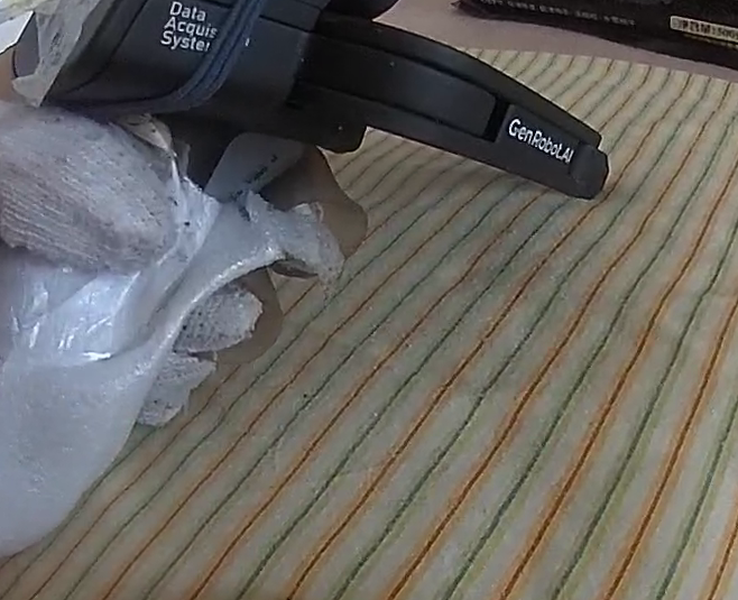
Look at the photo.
The camera depth at the spot at pixel <332, 561> is 13.6cm.
The spot at pixel <150, 65> has a depth from the camera of 10.6cm.
Relative to the camera, the spot at pixel <451, 126> sits at a depth of 13.0cm.
A string stretched from the spot at pixel <657, 112> to the spot at pixel <332, 561> would measure 23.4cm.
The depth of the spot at pixel <618, 583> is 11.9cm.
From the viewpoint of this photo, the spot at pixel <657, 112> is 27.3cm away.
The distance separating the spot at pixel <432, 203> and the spot at pixel <12, 171> is roughly 14.6cm.
Between the spot at pixel <12, 171> and the spot at pixel <432, 203>, the one lying at greater depth is the spot at pixel <432, 203>.
